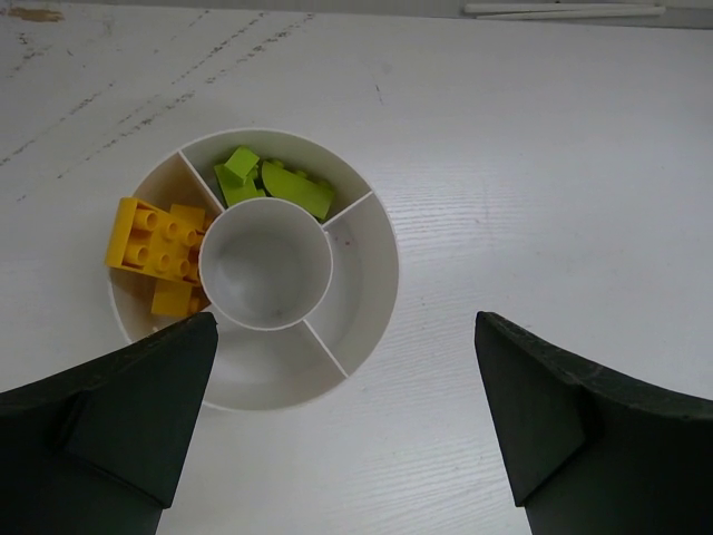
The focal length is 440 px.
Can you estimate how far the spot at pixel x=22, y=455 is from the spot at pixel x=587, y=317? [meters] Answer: Somewhere around 0.414 meters.
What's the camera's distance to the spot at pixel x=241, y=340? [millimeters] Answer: Its depth is about 309 millimeters.
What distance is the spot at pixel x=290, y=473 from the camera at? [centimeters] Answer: 31.3 centimeters.
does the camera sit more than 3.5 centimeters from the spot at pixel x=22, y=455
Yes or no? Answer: yes
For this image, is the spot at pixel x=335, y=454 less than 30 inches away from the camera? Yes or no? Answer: yes
